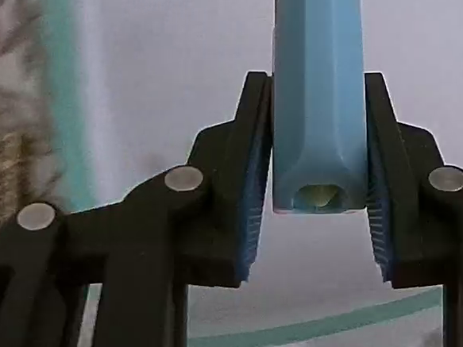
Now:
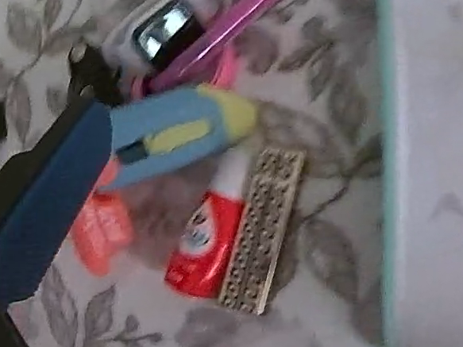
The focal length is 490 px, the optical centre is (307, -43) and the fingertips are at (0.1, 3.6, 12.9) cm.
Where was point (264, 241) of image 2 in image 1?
[2, 226]
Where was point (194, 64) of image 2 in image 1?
out of view
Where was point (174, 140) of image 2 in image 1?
out of view
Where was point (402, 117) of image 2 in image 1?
[92, 77]
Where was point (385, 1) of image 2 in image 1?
out of view
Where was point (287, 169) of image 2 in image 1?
[6, 152]
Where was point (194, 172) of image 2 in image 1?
out of view
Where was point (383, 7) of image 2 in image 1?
out of view
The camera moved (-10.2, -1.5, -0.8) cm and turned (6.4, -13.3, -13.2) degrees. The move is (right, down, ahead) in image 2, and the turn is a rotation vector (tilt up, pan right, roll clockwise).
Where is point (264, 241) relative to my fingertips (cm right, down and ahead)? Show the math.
Match in image 1: (2, 226)
Lens distortion: too large to triangulate
Depth by eye ~ 18.7 cm
Right of the camera ~ -1.9 cm
Down from the camera ~ 12.3 cm
From the fingertips = (right, down, depth) - fingertips = (-1.9, 12.3, 18.7) - (0.1, 3.6, 12.9) = (-2.0, 8.7, 5.8) cm
Between the fingers? no
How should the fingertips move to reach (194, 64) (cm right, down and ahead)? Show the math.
Match in image 1: out of view, so can't triangulate
Depth by eye ~ 22.7 cm
Right of the camera ~ -5.4 cm
Down from the camera ~ 5.1 cm
From the fingertips = (right, down, depth) - fingertips = (-5.4, 5.1, 22.7) - (0.1, 3.6, 12.9) = (-5.5, 1.5, 9.8) cm
Between the fingers? no
